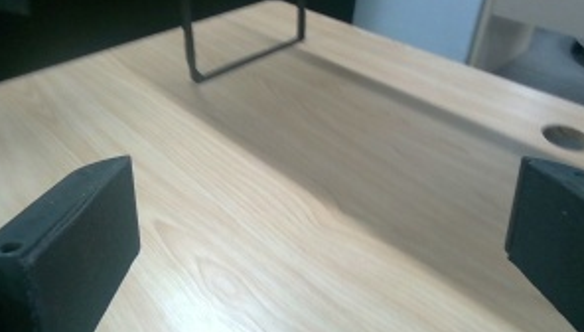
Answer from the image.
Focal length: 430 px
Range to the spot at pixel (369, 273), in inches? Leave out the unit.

11.5

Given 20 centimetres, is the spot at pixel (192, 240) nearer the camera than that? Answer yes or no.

No.

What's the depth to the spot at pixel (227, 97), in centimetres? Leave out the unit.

47.7

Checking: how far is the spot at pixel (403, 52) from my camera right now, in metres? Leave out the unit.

0.574

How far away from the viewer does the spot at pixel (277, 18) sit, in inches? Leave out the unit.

26.3

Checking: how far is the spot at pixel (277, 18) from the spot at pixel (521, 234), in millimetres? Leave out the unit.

626

